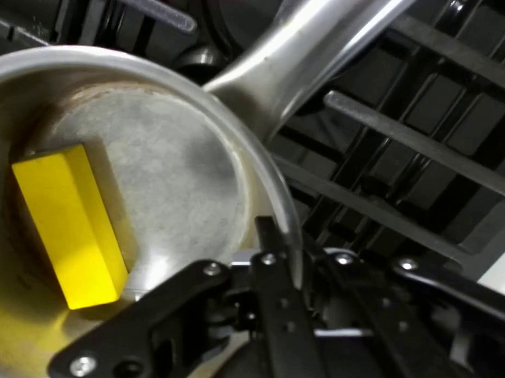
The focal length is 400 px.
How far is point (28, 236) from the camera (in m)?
0.228
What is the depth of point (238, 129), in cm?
14.7
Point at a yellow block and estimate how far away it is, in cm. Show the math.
Location: (69, 226)
Opposite edges: (46, 154), (100, 304)
Size in pixels = √((100 − 46)² + (304 − 154)²) = 159 px
Actual size ≈ 8.4 cm
Distance = focal length × actual size ÷ size in pixels = 400 × 8.4 ÷ 159 = 21.1 cm
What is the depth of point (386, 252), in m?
0.302
